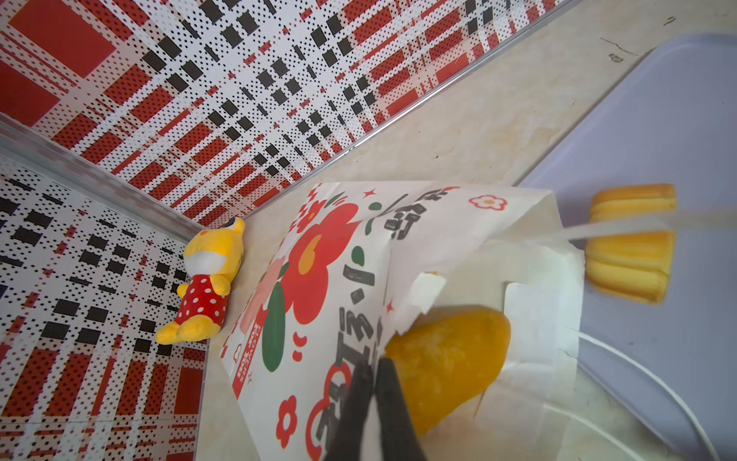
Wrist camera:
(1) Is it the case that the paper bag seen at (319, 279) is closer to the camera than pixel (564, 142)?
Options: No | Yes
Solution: Yes
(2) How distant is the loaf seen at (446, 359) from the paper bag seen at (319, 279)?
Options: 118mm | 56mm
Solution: 118mm
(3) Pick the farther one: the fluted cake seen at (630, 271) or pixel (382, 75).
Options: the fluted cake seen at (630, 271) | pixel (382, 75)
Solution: pixel (382, 75)
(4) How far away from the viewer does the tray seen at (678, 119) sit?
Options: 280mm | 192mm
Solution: 280mm
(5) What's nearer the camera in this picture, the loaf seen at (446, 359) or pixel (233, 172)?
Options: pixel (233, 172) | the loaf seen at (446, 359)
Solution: the loaf seen at (446, 359)
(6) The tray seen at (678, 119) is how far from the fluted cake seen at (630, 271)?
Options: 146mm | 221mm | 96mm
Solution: 221mm
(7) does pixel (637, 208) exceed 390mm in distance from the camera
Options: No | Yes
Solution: No
